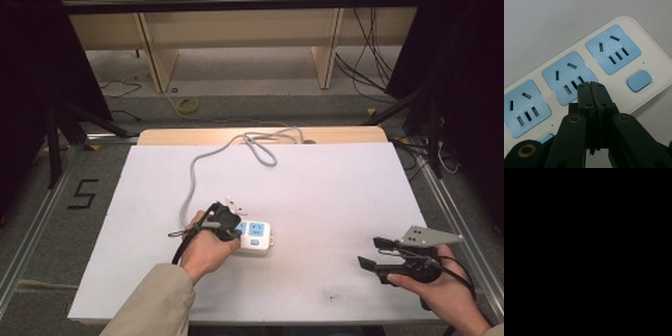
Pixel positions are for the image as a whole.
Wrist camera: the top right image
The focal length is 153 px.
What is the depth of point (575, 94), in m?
0.115
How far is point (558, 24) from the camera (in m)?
0.168
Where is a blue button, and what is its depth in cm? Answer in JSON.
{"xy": [640, 80], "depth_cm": 11.4}
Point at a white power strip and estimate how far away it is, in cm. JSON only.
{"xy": [654, 57], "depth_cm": 12.0}
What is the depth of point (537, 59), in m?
0.159
